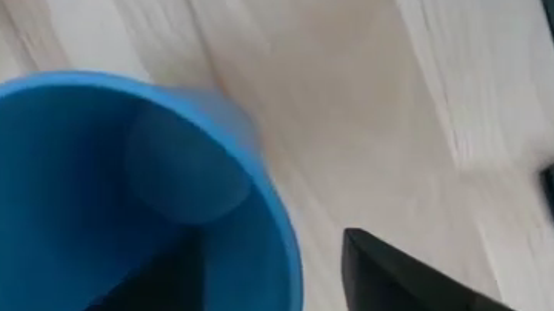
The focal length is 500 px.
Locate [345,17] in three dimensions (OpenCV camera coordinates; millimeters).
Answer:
(24, -49, 181)

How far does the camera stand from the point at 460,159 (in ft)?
0.63

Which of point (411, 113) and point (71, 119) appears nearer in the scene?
point (71, 119)

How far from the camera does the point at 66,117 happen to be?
0.424ft

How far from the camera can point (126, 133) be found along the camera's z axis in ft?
0.61

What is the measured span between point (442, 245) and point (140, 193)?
0.12 metres

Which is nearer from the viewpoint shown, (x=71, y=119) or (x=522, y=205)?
(x=71, y=119)

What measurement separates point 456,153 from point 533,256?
5.2 centimetres

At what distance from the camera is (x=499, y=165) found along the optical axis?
0.630 ft

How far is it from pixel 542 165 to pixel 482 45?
50 mm

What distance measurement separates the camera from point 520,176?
19.3 cm

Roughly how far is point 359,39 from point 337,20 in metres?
0.01

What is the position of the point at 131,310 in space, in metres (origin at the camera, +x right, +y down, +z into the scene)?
(-0.020, 0.021, 0.067)

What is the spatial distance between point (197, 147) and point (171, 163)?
0.01 metres

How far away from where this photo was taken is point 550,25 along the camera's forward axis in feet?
0.60

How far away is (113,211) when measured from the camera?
17.6cm

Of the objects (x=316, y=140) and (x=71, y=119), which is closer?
(x=71, y=119)

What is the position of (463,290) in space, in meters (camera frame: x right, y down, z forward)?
(0.028, 0.020, 0.078)

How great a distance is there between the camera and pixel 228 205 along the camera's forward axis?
0.640ft

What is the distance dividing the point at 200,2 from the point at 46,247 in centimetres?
10.0

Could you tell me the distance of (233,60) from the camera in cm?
18.5
